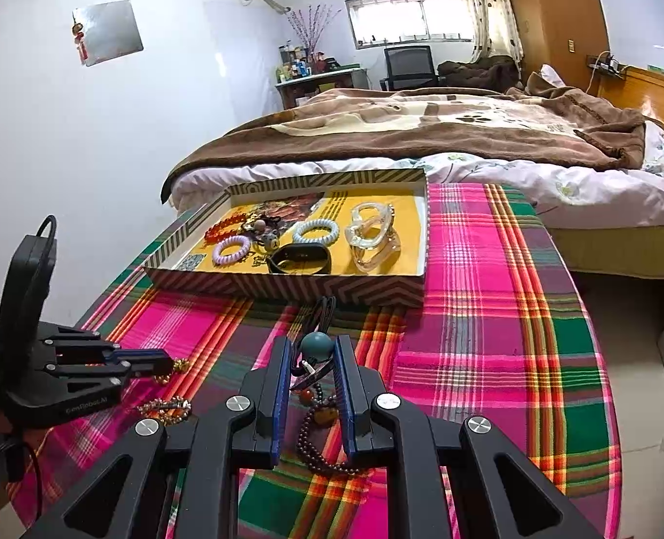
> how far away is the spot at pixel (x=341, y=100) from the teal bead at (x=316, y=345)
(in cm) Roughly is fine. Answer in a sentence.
It's about 138 cm.
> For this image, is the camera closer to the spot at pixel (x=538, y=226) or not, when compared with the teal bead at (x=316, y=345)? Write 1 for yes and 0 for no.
0
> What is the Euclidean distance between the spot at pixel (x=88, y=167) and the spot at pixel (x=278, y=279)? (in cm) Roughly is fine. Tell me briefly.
approx 142 cm
